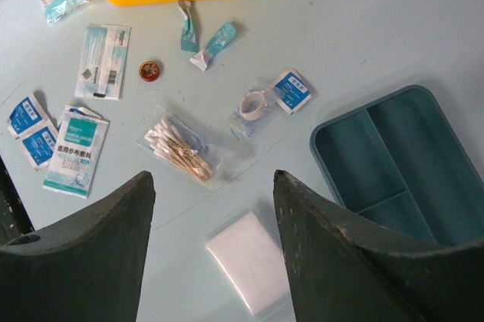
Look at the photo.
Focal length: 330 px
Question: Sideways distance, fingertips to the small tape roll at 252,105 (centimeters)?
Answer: right by 4.9

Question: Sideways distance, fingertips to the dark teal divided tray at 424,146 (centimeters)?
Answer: right by 25.4

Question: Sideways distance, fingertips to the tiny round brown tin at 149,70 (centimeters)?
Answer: left by 8.3

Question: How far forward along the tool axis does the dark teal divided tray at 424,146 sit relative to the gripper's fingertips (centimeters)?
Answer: 16.3

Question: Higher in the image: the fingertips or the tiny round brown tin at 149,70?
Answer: the tiny round brown tin at 149,70

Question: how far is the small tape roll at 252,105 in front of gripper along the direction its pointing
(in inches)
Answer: 8.6

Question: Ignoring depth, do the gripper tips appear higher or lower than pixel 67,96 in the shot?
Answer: lower

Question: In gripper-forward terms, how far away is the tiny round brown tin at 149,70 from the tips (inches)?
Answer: 10.1

